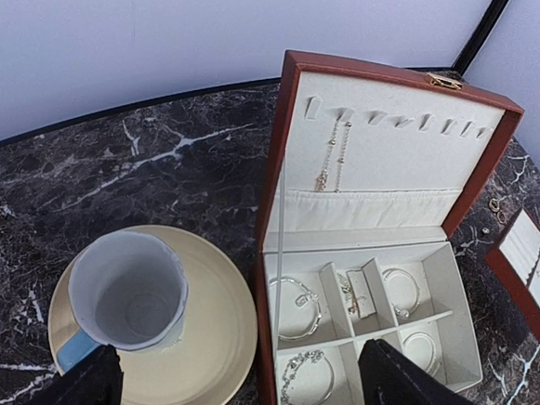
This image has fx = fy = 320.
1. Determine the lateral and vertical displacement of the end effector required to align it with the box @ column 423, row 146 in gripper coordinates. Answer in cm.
right 15.9 / up 2.8
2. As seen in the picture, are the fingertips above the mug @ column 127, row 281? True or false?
false
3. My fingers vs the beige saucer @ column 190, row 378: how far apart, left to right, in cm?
left 4.4
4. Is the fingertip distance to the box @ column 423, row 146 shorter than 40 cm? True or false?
true
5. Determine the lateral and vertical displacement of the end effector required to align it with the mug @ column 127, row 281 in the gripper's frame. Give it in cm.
left 9.6 / down 8.7
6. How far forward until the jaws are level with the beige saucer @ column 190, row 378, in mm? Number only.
107
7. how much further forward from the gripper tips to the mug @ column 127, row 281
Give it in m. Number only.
0.143
